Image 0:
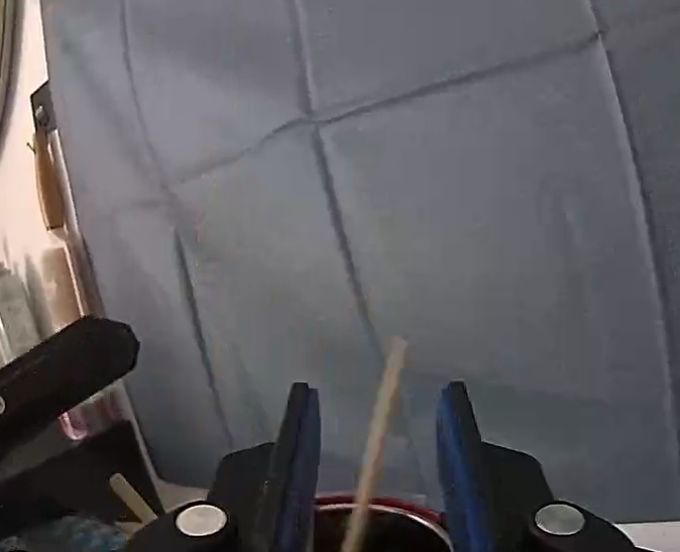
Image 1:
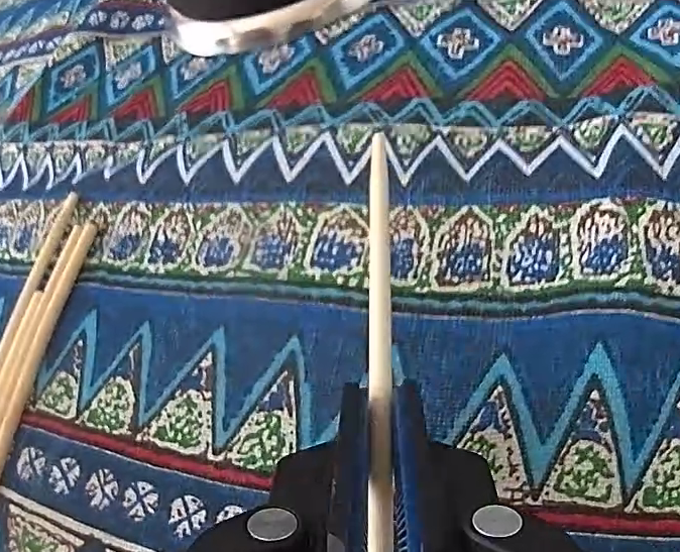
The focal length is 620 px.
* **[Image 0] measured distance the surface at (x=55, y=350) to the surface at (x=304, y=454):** 0.09 metres
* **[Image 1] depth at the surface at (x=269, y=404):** 0.15 metres
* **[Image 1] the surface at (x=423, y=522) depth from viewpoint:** 0.08 metres
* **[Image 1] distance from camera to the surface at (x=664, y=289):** 0.14 metres
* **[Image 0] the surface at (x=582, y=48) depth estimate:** 0.31 metres
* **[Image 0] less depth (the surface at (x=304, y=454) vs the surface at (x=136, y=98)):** the surface at (x=304, y=454)
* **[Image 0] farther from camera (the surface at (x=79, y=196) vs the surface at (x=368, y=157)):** the surface at (x=79, y=196)
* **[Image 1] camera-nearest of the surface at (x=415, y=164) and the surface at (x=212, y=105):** the surface at (x=415, y=164)
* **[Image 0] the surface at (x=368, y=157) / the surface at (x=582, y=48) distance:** 0.16 metres
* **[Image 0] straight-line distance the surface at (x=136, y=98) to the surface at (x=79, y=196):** 0.16 metres
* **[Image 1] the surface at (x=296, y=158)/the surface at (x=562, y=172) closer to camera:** the surface at (x=562, y=172)
